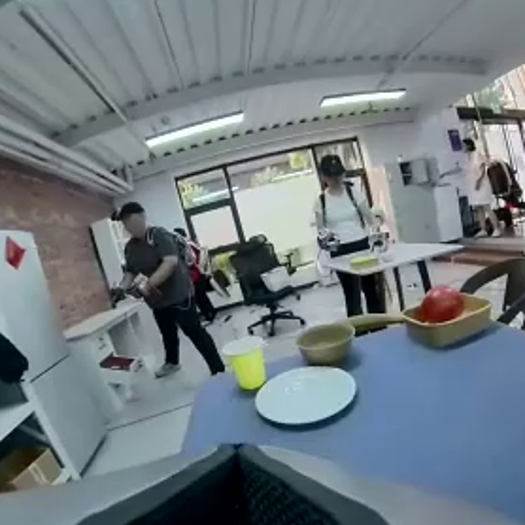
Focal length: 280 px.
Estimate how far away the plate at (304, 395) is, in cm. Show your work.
Real span ≈ 15.0 cm
Edges: (257, 395), (354, 395)
Span in pixels = 354 - 257 = 97 px
Depth = focal length × real span / span in pixels = 280 × 15.0 / 97 = 43.3 cm
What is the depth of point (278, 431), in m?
0.372
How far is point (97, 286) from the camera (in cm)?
342.7
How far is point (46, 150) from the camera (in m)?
2.310
